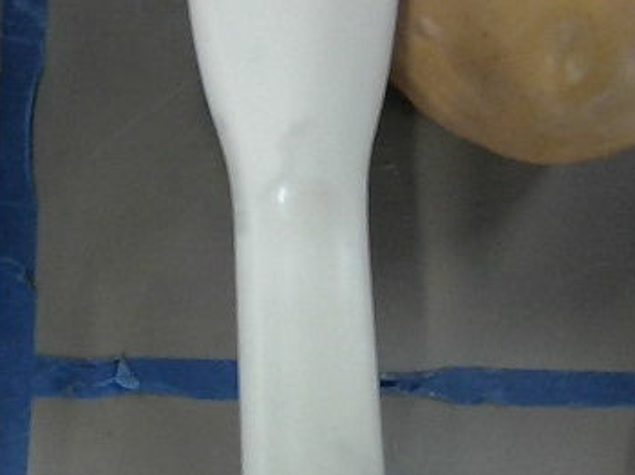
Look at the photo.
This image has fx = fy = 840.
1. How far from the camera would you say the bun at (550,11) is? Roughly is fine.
17 cm.
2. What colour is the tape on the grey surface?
The tape is blue.
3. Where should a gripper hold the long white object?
Across its narrow, straight part
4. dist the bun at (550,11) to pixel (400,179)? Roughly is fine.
6 cm.
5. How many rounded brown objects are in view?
Just one
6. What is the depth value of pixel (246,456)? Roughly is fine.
14 cm.
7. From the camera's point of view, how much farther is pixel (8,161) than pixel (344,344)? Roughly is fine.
5 cm.
